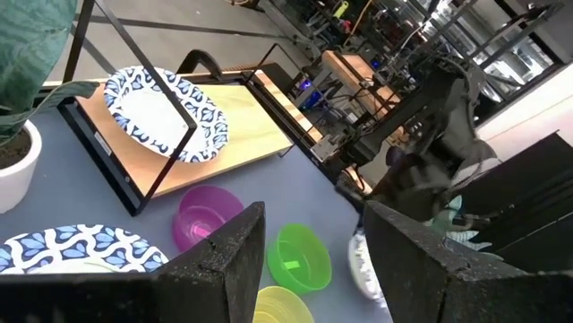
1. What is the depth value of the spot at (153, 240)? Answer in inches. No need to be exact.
15 in.
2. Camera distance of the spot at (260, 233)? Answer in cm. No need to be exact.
9 cm.
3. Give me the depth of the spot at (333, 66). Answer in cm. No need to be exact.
207 cm.
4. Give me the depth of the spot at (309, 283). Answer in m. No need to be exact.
0.50 m.
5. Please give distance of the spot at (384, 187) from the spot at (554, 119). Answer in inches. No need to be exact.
131 in.
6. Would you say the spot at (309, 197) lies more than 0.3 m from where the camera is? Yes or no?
Yes.
